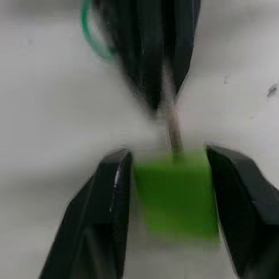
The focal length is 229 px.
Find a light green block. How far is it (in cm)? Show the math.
Location: (177, 192)
Edge pixels: (139, 204), (214, 193)
Size in pixels = √((214 − 139)² + (204 − 193)²) = 76 px
True size ≈ 2.9 cm
Depth = focal length × true size / size in pixels = 229 × 2.9 / 76 = 8.7 cm
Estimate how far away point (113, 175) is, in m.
0.069
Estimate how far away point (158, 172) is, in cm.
8.2
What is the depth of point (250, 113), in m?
0.103
